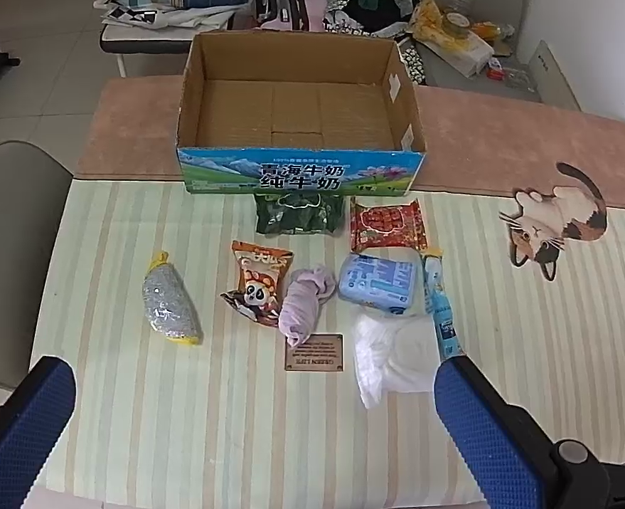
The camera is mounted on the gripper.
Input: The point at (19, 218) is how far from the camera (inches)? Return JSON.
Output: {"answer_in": 20.7}
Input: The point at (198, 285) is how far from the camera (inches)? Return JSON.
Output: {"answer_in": 22.3}
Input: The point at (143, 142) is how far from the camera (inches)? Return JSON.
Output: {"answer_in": 25.8}
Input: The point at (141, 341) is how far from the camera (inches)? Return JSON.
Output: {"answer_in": 20.7}
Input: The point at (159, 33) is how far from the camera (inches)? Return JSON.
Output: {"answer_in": 46.1}
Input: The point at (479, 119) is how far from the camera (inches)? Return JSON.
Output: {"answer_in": 29.9}
